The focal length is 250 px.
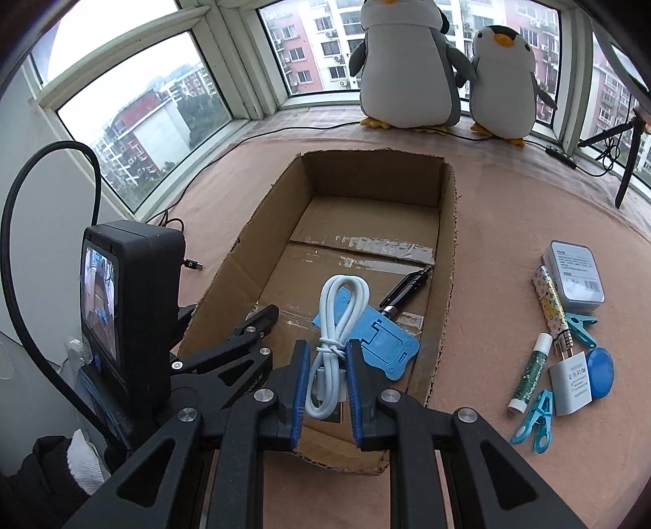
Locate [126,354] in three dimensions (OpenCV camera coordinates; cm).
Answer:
(-7.6, 2.7, 7.0)

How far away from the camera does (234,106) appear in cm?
49.6

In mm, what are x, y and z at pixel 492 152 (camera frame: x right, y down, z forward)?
(260, -203, 292)

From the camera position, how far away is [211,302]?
19.0 cm

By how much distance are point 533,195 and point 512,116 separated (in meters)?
0.153

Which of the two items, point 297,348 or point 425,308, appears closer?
point 297,348

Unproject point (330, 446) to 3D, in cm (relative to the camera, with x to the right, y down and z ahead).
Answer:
(0.3, 11.3, 14.7)

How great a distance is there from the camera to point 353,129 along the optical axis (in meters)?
0.395

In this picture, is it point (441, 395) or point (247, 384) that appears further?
point (441, 395)

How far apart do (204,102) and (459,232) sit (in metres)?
0.612

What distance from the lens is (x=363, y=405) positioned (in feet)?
0.249

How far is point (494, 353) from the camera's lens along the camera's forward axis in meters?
0.166

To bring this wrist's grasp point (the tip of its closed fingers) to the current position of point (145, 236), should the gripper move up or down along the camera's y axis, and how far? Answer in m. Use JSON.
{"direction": "up", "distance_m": 0.053}

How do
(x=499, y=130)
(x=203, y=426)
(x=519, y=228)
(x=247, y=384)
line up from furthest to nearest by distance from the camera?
(x=499, y=130) > (x=519, y=228) > (x=247, y=384) > (x=203, y=426)

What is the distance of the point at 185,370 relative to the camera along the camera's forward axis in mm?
124

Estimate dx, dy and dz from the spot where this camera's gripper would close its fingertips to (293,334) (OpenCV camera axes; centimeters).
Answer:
(-2.9, 0.9, 8.4)

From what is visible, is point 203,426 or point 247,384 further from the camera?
point 247,384

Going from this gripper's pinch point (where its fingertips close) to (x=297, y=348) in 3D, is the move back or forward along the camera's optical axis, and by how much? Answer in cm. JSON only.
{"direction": "back", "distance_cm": 2.0}

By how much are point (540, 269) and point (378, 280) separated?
0.529 ft

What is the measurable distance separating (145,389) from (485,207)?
0.336 metres

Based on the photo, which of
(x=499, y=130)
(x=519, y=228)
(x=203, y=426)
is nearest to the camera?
(x=203, y=426)

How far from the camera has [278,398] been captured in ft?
0.260

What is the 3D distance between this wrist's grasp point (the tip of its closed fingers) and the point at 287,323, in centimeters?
9.9

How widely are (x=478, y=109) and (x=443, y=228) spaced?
292 millimetres

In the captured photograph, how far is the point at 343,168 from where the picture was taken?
258mm

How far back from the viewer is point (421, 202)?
25.1 cm

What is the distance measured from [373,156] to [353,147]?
15.1cm
